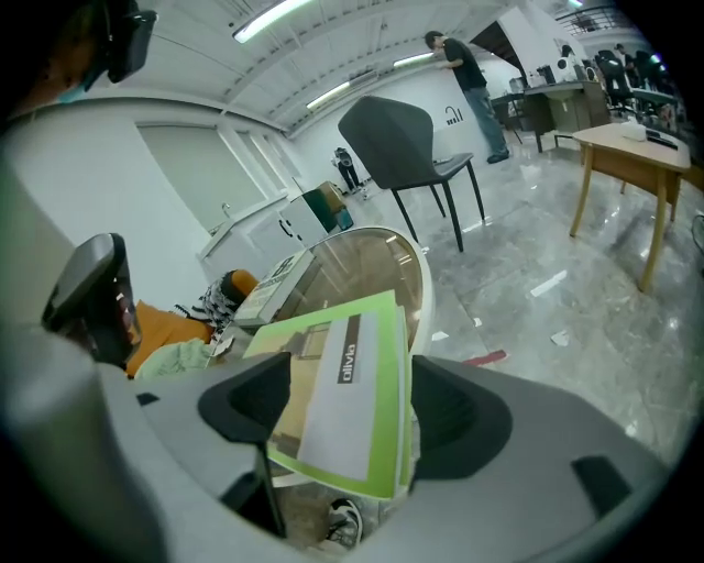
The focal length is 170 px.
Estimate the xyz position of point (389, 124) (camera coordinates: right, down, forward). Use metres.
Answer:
(0.142, -0.542, 0.470)

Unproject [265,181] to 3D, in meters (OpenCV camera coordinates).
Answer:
(-1.396, -1.524, 2.347)

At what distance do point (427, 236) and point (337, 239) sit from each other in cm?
80.7

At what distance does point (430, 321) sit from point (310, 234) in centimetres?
154.3

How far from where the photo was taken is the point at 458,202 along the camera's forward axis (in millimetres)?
1179

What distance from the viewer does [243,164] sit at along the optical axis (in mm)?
2140

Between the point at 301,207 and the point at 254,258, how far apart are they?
663 millimetres

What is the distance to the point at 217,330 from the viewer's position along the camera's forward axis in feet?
2.208

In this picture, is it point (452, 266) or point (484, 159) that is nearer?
point (452, 266)

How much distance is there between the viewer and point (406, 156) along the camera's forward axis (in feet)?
1.849

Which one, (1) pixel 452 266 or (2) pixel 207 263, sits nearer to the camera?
(1) pixel 452 266

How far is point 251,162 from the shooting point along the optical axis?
215.1 centimetres

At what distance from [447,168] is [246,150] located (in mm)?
3025

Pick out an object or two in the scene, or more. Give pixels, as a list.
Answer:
- book (352, 384)

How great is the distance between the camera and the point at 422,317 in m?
0.158

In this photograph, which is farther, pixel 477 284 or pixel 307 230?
pixel 307 230

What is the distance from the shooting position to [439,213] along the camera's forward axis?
1.206m

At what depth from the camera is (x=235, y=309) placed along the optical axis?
2.125 ft
